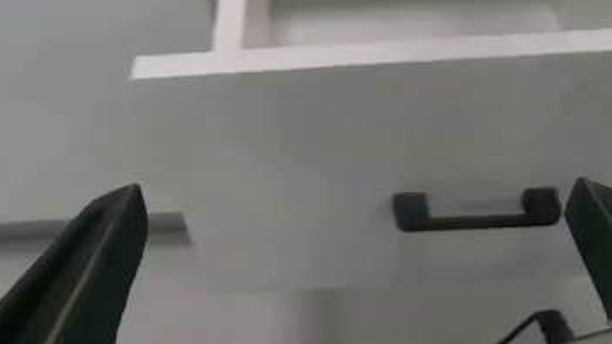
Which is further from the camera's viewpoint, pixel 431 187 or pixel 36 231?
pixel 36 231

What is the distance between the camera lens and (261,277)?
0.415 meters

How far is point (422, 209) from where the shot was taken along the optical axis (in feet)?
1.139

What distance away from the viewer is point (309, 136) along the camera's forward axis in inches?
12.35

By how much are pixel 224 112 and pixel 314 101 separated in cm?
4.6

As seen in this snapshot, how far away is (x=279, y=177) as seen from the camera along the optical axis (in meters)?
0.337

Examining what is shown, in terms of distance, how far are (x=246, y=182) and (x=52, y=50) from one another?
344 millimetres

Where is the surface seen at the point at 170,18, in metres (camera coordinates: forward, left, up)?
(0.560, 0.129, 0.144)

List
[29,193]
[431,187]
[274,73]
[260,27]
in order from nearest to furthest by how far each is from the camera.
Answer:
[274,73]
[431,187]
[260,27]
[29,193]

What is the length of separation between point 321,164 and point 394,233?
0.086 meters

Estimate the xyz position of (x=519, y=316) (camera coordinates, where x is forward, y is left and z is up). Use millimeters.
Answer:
(776, -295, -200)

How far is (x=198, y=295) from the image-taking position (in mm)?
813

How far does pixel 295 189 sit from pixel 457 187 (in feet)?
0.323

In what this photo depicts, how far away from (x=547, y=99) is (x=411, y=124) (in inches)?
2.77

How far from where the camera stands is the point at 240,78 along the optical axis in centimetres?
28.3

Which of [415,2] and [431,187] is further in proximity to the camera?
[415,2]

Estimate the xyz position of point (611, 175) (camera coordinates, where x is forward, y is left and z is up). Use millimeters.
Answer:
(345, -184, -2)

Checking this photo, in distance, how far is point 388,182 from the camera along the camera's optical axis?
0.345 m

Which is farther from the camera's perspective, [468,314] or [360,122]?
[468,314]

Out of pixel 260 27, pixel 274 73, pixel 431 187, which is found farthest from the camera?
pixel 260 27

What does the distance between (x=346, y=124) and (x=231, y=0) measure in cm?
14.5

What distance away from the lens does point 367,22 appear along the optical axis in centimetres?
57.5

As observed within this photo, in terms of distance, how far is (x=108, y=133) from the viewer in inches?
26.14
